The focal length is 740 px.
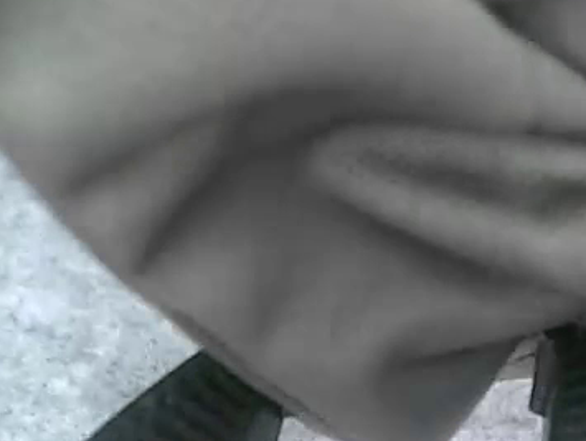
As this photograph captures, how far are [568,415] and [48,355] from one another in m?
0.096

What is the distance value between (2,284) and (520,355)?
0.091 m

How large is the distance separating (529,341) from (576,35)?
54 millimetres

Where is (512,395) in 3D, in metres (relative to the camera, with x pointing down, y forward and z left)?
(0.033, 0.140, -0.042)

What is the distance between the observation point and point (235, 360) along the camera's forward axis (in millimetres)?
115

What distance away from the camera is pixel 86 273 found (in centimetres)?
13.3

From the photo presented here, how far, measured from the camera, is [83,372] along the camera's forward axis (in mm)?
149

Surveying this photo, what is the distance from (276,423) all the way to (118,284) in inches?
1.52

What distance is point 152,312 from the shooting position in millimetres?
137

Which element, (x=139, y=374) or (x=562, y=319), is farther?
(x=139, y=374)

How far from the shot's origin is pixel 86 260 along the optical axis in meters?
0.131

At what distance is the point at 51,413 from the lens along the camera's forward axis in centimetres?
15.8

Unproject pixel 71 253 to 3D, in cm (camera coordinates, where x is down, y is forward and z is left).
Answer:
(0.5, 13.1, 3.7)

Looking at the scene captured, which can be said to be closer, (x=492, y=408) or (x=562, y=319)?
(x=562, y=319)

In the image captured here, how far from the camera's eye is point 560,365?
0.359ft

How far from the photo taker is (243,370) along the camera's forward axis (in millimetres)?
115
